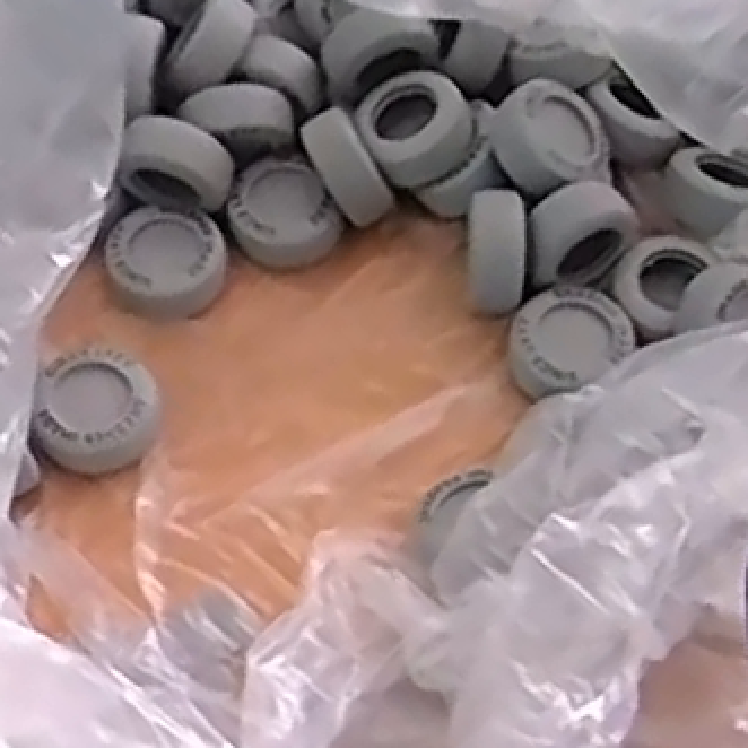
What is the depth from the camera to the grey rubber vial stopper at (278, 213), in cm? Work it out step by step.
Edge pixels: (227, 219), (344, 219)
Real size parallel to the image plane ≈ 5.2 cm
Size in pixels = 344 - 227 = 117 px
Focal length ≈ 1310 px
Depth = focal length · real size / size in pixels = 1310 · 5.2 / 117 = 58.2 cm
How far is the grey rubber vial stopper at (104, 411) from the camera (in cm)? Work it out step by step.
Edge pixels: (32, 411), (161, 411)
Real size parallel to the image plane ≈ 5.2 cm
Size in pixels = 161 - 32 = 129 px
Depth = focal length · real size / size in pixels = 1310 · 5.2 / 129 = 52.8 cm
